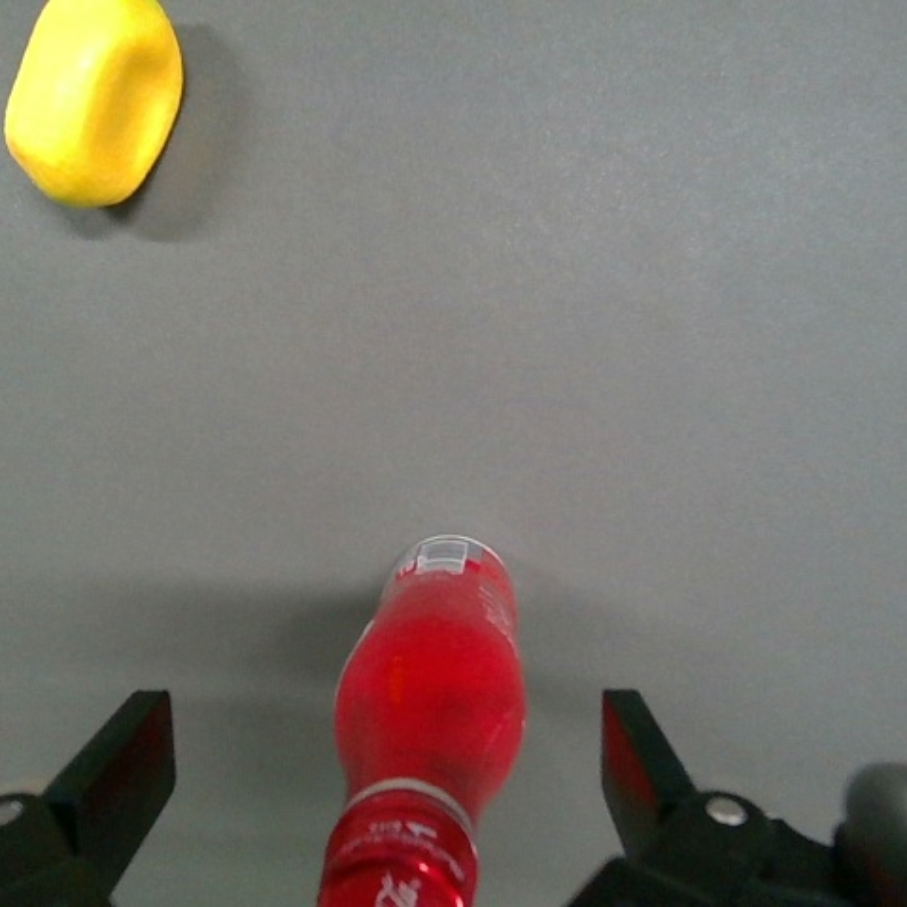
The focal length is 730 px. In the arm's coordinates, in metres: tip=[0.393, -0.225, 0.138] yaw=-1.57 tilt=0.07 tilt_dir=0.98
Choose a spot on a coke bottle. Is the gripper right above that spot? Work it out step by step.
Coke bottle: pixel (431, 728)
Spot straight below the gripper: (384, 684)
Error right in the picture ≈ 0.011 m
Error up in the picture ≈ -0.004 m
Picture right, in the arm's axes = (cos(yaw), sin(yaw)) = (cos(-1.57), sin(-1.57)) = (0.001, -1.000)
Picture up, in the arm's axes = (-sin(yaw), cos(yaw)) = (1.000, 0.001)
Move = error right × picture right + error up × picture up = 0.011 × (0.001, -1.000) + (-0.004) × (1.000, 0.001) = (-0.004, -0.011) m
New position = tip + move = (0.393, -0.225) + (-0.004, -0.011) = (0.389, -0.236) m
Length of the move = √((-0.004)² + (-0.011)²) = 0.012 m
Lined up (within 0.02 m)? 0.012 < 0.02, so yes
